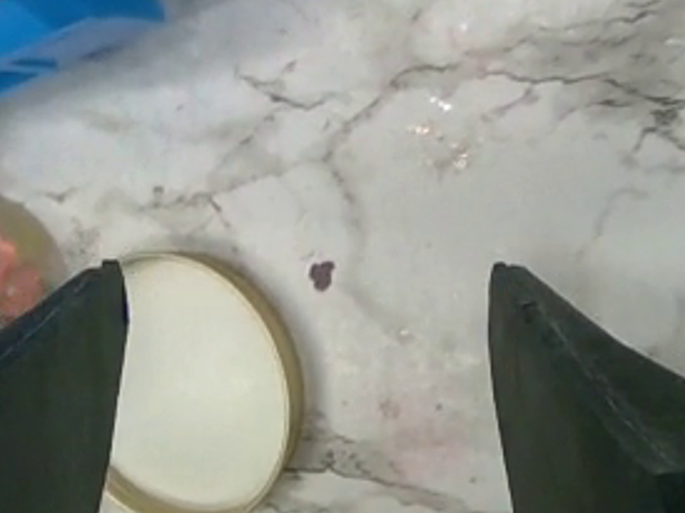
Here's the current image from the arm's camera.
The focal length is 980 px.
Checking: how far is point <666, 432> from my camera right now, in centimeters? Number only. 8.5
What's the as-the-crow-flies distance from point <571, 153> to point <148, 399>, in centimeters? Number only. 15.5
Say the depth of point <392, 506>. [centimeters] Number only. 28.4
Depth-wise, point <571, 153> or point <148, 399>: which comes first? point <571, 153>
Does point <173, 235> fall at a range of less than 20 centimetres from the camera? No
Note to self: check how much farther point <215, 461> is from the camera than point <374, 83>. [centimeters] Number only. 4.1
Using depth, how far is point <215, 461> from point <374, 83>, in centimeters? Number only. 12.7
